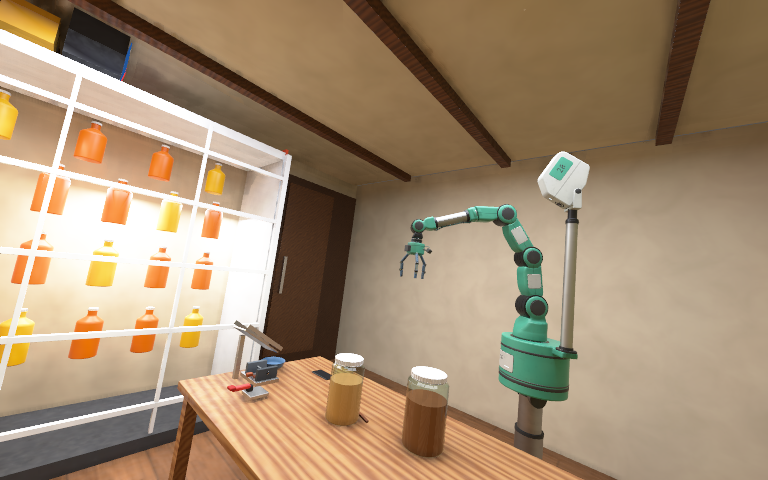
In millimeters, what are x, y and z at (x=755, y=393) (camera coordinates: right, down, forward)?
(2656, 1097, 2032)

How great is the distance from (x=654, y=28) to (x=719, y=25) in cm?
28.6

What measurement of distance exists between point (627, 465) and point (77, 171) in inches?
205.51

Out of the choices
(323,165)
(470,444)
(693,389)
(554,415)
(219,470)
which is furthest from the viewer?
(323,165)

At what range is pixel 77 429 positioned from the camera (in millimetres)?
2068

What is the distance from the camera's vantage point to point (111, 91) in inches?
77.17

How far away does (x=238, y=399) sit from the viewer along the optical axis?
1412mm

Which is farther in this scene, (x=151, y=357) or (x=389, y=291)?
(x=389, y=291)

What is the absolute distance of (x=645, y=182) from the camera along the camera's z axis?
2.609 meters

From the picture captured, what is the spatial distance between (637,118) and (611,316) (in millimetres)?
1707

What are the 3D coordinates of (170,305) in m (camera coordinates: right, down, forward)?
(-2.156, 0.661, 2.870)

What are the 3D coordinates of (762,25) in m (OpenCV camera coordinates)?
(1.906, -1.080, 1.431)

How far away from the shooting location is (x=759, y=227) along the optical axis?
2.143 meters

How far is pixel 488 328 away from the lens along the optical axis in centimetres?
329.1

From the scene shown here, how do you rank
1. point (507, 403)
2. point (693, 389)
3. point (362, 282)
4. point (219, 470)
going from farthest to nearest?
1. point (362, 282)
2. point (507, 403)
3. point (693, 389)
4. point (219, 470)

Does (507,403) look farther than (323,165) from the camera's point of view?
No

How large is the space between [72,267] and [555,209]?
4.513 m

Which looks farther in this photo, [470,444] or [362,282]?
[362,282]

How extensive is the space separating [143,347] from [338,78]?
2702 millimetres

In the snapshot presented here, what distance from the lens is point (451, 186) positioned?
3.919 metres

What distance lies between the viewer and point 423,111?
2529mm

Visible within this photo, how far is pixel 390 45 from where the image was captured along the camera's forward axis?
172.7 cm

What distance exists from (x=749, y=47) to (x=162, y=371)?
4.239 metres
